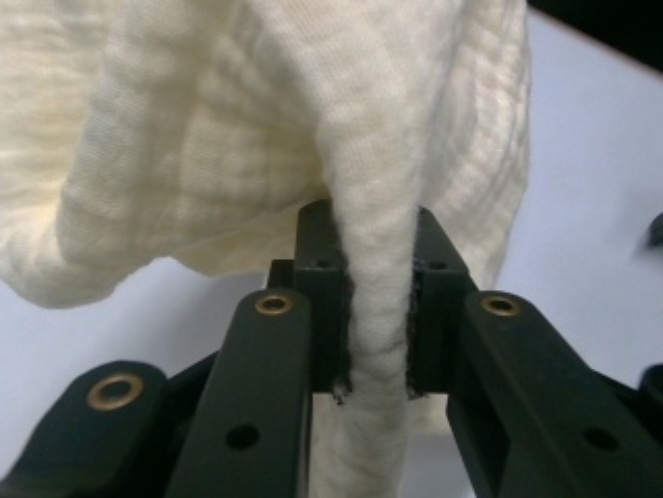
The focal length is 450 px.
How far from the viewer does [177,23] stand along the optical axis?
0.08m

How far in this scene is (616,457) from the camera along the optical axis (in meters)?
0.05

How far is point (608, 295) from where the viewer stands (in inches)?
8.35

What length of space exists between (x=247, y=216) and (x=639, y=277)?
7.99 inches

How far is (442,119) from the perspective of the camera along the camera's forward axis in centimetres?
11.8

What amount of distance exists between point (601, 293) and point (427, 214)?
0.15m

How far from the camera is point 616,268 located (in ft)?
0.72

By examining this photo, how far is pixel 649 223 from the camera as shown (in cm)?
23.6

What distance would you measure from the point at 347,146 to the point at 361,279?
0.03 metres

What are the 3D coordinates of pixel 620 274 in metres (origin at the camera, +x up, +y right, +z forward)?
(-0.013, 0.141, 0.218)

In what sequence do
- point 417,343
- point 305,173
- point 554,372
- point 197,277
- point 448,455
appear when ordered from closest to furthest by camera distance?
point 554,372
point 417,343
point 305,173
point 448,455
point 197,277

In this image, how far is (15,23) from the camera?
0.370 ft

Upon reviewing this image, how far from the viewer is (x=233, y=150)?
0.10 meters

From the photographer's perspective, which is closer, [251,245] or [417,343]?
[417,343]

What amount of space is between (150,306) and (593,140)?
0.842ft

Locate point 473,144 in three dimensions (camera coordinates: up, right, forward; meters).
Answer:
(0.032, 0.043, 0.138)

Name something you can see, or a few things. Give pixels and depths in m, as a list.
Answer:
- cloth [255, 146]: 0.100 m

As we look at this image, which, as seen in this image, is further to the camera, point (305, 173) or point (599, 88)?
point (599, 88)
